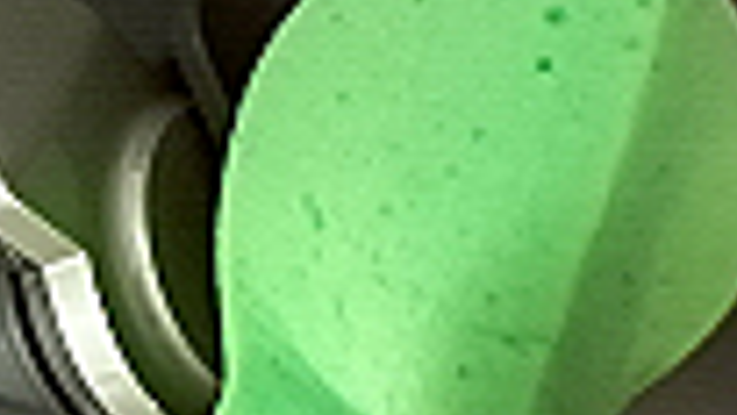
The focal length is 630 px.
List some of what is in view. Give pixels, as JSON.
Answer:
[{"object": "bright green sponge", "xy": [504, 203]}]

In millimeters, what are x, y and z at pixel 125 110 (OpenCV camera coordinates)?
(-71, -28, 178)

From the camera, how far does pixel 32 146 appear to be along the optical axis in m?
0.15

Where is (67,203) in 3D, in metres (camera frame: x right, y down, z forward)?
(-0.077, -0.001, 0.156)

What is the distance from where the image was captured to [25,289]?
168 mm

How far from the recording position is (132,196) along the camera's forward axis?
169 millimetres

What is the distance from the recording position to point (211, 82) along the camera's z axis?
194mm

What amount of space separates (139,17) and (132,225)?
150 millimetres

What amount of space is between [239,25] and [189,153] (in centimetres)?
5.2

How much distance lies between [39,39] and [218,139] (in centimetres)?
5.9

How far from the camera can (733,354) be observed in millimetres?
205

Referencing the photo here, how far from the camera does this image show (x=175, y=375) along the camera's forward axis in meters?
0.17

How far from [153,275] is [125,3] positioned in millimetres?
170

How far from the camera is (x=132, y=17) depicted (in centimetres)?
28.0

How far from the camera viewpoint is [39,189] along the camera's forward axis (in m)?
0.15
